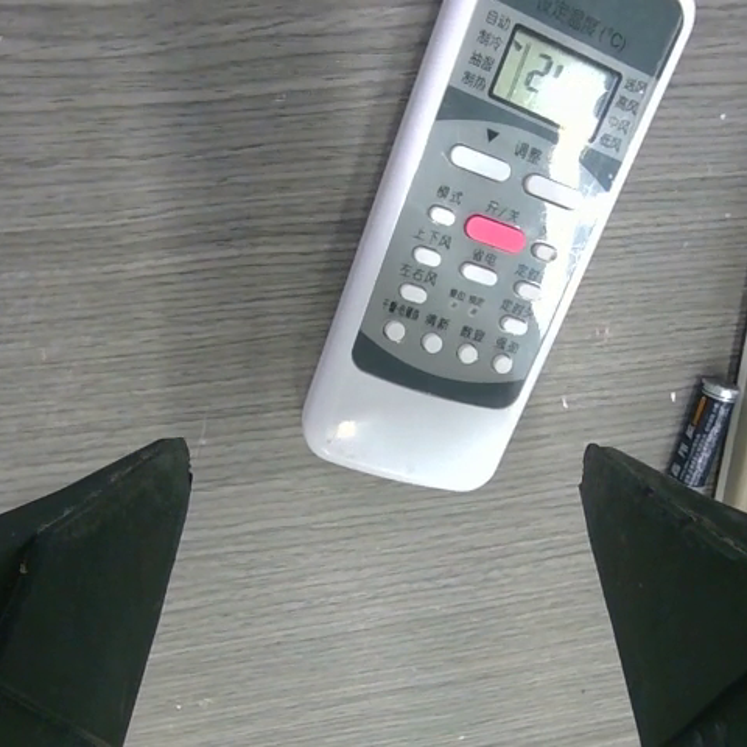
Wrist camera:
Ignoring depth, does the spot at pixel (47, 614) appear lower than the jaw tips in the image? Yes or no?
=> yes
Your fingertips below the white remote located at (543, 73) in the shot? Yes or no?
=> yes
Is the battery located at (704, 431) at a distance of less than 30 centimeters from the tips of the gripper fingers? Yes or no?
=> yes
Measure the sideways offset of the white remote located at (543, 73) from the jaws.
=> right 36 millimeters
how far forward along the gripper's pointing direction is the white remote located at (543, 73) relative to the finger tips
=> ~61 millimeters
